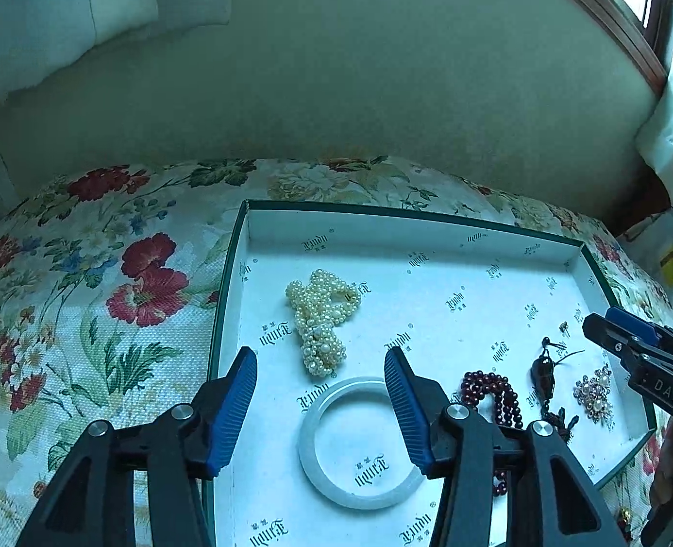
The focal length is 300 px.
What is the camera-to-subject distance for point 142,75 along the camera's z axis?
240mm

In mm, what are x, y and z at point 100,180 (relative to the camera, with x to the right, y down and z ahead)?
(-276, -112, 260)

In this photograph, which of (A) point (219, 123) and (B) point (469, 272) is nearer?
(B) point (469, 272)

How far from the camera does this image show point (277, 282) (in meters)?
0.19

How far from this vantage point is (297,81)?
0.30 metres

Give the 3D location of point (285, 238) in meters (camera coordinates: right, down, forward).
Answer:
(-0.035, -0.024, 0.205)

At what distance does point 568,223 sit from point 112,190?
633 millimetres

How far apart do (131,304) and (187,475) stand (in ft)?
0.50

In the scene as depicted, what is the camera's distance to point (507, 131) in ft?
1.22

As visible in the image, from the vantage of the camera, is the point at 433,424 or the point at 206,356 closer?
the point at 433,424

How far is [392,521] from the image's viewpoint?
4.23 inches

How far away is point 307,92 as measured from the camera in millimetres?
311

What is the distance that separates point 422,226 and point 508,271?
0.323 ft

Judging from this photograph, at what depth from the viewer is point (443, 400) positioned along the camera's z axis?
0.08m

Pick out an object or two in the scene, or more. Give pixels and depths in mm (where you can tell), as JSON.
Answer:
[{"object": "printed box", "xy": [419, 224], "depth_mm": 208}, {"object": "pearl strand", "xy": [322, 324]}]

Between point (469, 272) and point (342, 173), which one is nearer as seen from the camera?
point (469, 272)

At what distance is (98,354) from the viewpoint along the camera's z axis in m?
0.13

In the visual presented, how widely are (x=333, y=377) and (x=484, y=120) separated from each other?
41.0 centimetres
